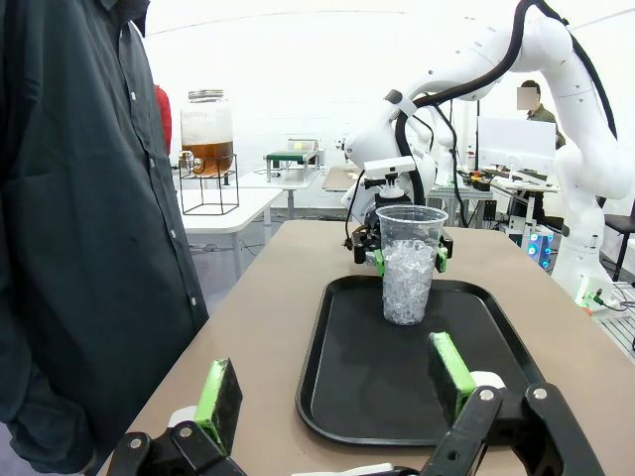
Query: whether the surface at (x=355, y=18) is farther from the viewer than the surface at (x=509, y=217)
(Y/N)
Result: Y
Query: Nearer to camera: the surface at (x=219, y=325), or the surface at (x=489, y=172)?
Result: The surface at (x=219, y=325), I think.
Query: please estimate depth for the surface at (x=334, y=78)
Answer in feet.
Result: Maybe 11.5 ft.
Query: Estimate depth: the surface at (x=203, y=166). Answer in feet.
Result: It's 3.3 ft away.
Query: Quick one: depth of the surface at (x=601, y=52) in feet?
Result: Somewhere near 8.2 ft.
